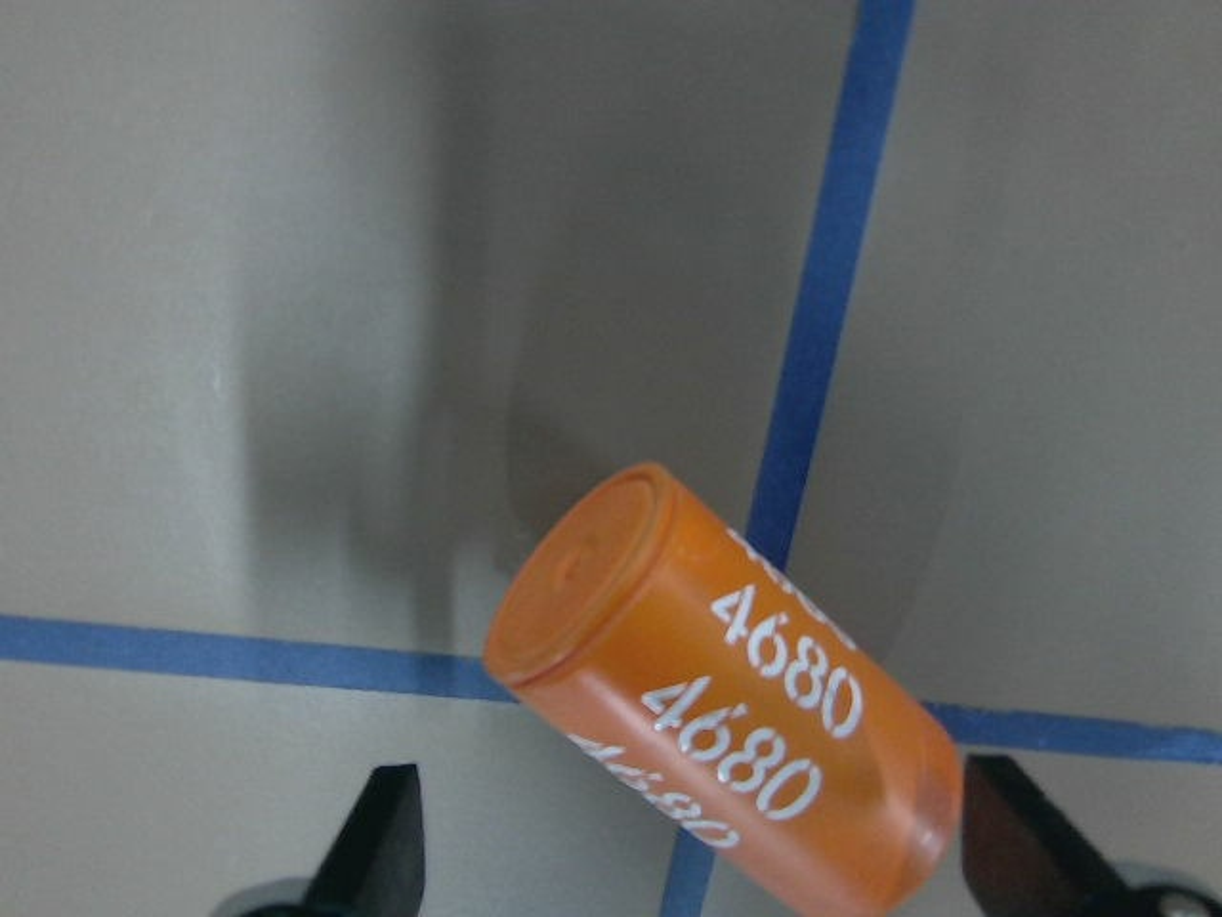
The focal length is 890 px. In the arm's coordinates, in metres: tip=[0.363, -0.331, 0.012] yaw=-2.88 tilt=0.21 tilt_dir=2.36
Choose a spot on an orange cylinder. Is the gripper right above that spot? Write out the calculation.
Orange cylinder: at (646, 631)
Going straight down, the gripper lands at: (684, 779)
Error right in the picture ≈ -0.009 m
Error up in the picture ≈ 0.041 m
Picture right, in the arm's axes = (cos(yaw), sin(yaw)) = (cos(-2.88), sin(-2.88)) = (-0.966, -0.259)
Picture up, in the arm's axes = (-sin(yaw), cos(yaw)) = (0.259, -0.966)
Move = error right · picture right + error up · picture up = -0.009 · (-0.966, -0.259) + 0.041 · (0.259, -0.966) = (0.019, -0.037) m
New position = tip + move = (0.363, -0.331) + (0.019, -0.037) = (0.382, -0.368) m
Distance to move = √(0.019² + (-0.037)²) = 0.042 m
Lined up (within 0.02 m)? 0.042 ≥ 0.02, so no
